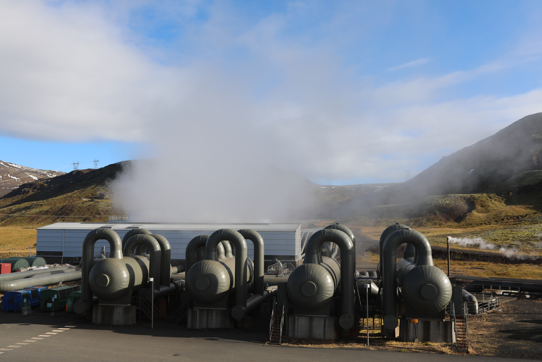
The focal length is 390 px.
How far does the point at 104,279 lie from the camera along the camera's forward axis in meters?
30.8

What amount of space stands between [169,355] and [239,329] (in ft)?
25.5

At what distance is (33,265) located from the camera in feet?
197

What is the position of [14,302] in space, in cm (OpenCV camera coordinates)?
(-2426, 1146, 3662)

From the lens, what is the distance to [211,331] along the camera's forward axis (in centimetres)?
3003

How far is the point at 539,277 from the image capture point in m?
63.0

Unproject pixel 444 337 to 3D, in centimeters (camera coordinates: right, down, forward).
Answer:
(1205, 1079, 2688)

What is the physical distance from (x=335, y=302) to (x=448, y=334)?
8.17 metres

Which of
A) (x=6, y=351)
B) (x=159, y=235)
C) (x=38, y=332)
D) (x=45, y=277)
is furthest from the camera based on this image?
(x=45, y=277)

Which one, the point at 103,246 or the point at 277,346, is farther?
the point at 103,246

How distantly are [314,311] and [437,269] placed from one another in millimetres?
9090

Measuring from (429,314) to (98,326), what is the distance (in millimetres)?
25573

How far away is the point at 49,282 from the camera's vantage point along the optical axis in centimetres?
4675

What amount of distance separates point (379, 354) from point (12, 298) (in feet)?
110

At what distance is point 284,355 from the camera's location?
2433 centimetres

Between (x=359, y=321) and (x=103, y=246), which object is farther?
(x=103, y=246)

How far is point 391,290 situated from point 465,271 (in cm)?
4762

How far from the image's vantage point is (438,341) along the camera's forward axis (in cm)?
2689

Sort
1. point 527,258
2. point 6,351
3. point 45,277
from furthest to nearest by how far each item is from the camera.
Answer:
point 527,258
point 45,277
point 6,351

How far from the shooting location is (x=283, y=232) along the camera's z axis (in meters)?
57.2

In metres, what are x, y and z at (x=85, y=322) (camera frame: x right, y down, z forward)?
(-15.64, 11.88, 32.62)

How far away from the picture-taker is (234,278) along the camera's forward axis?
105 feet

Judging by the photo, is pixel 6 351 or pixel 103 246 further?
pixel 103 246
